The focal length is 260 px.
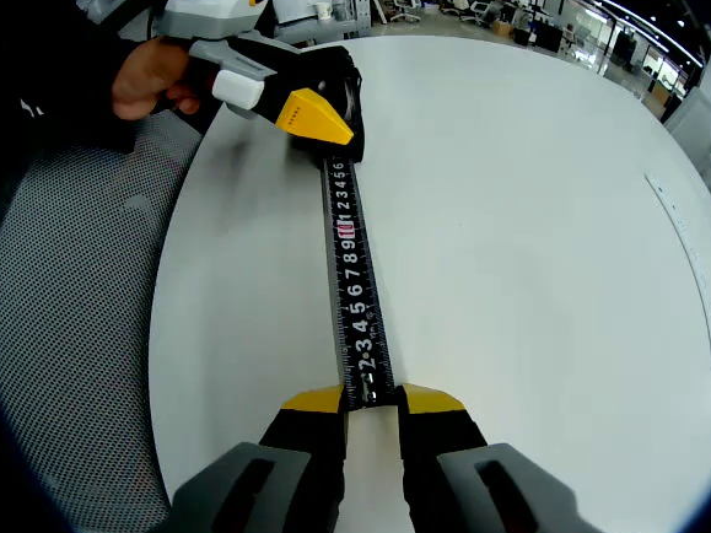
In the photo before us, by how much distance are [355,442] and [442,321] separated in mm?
82

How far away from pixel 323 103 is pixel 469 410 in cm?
20.1

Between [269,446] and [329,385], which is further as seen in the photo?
[329,385]

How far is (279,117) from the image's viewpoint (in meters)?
0.14

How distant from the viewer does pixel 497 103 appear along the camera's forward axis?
23.1 cm

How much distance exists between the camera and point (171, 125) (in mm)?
226

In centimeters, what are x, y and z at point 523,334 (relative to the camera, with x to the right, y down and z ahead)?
(9.9, 4.1, 12.7)

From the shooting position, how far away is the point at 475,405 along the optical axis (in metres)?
0.11

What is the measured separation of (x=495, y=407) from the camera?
112 millimetres

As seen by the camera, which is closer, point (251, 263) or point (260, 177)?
point (251, 263)

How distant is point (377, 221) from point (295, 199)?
0.07 m

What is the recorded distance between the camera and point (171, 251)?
0.18 m

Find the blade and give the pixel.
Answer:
(353, 245)

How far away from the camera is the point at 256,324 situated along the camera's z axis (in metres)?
0.15

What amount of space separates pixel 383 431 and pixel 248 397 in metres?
0.08

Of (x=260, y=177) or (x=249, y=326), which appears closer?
(x=249, y=326)

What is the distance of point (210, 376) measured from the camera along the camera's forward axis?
0.14 m

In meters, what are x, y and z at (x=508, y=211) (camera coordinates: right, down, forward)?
(0.112, -0.040, 0.164)
